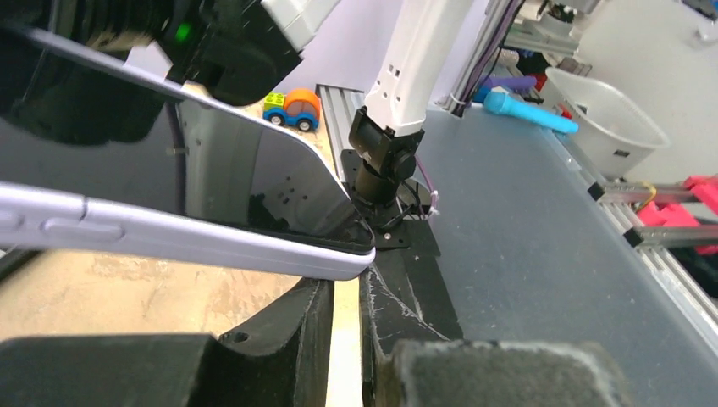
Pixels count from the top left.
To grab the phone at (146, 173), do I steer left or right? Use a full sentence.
The side of the gripper that the phone at (146, 173) is on is the left.
